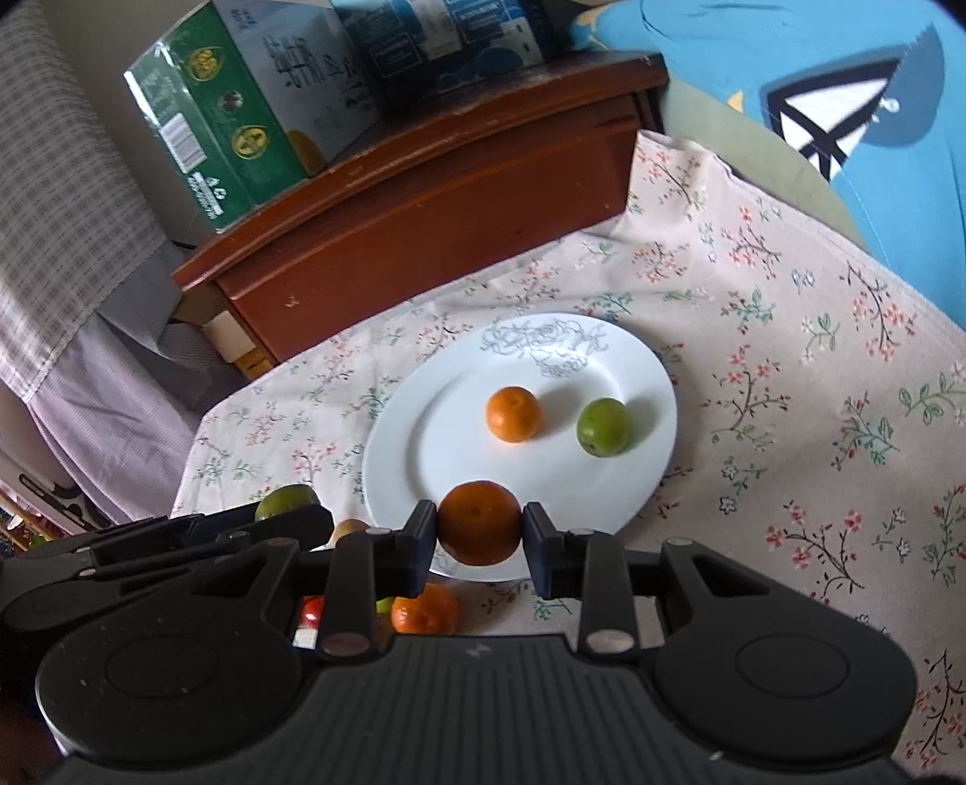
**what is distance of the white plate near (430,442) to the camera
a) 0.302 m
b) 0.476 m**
a

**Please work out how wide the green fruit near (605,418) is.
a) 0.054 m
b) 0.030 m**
b

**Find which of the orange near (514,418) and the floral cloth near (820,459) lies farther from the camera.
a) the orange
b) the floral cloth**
a

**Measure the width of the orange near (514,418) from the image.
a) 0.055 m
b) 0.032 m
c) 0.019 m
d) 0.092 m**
b

